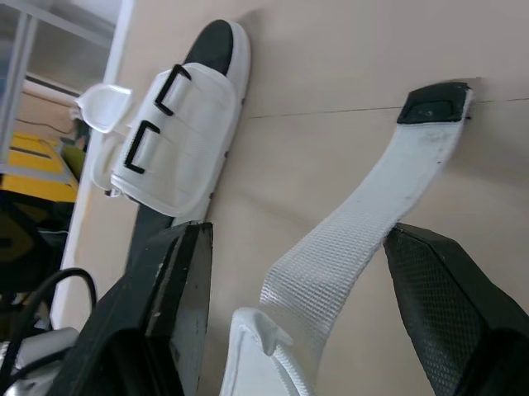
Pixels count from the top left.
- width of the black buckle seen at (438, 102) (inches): 1
